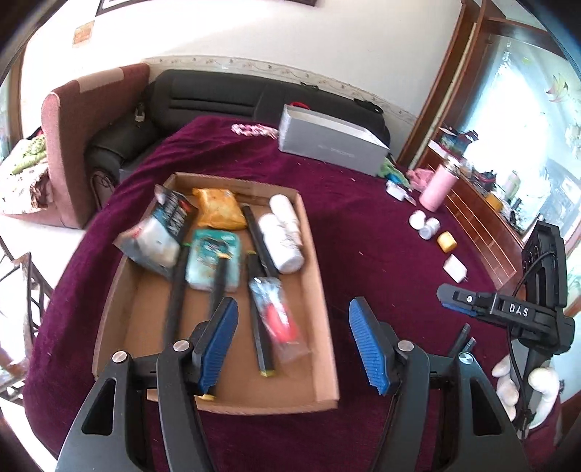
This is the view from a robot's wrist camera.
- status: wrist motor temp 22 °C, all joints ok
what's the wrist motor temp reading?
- The wrist motor is at 22 °C.
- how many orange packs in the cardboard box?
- just one
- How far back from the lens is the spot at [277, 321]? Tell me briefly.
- About 201 mm.
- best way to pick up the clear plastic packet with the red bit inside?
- pinch gently, don't crush it
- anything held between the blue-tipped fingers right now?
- No, the fingers are open with nothing gripped between them.
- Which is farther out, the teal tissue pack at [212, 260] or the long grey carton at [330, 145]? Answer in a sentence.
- The long grey carton is the more distant one.
